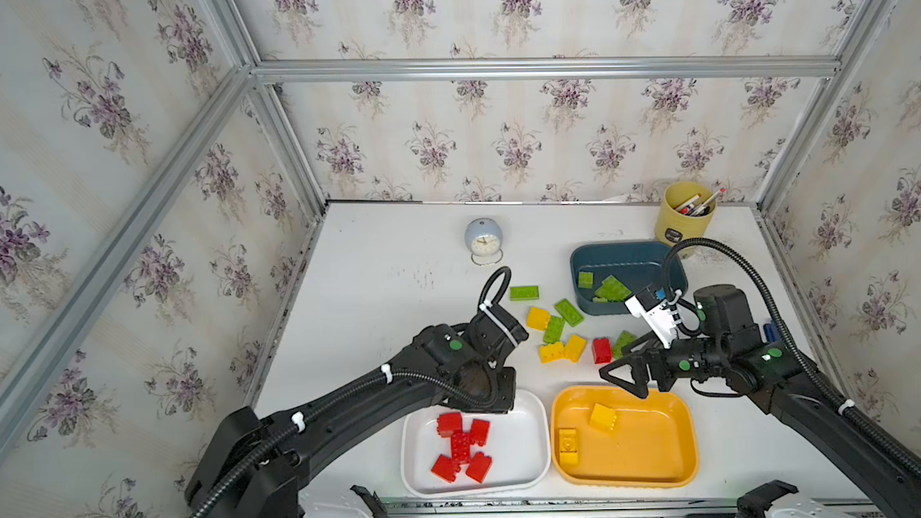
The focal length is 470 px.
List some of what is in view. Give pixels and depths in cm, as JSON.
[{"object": "yellow curved lego brick", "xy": [568, 434], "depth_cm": 84.5}]
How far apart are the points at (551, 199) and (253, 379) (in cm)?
80.5
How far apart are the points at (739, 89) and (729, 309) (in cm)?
66.2
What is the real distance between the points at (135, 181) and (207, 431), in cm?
44.4
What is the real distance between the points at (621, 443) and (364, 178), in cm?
88.1
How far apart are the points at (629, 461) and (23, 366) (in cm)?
82.8
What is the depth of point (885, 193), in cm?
90.1
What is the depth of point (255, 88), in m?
0.963
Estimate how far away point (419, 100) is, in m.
1.092
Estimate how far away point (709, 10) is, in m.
0.944
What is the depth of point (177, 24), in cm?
78.6
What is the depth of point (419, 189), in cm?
123.9
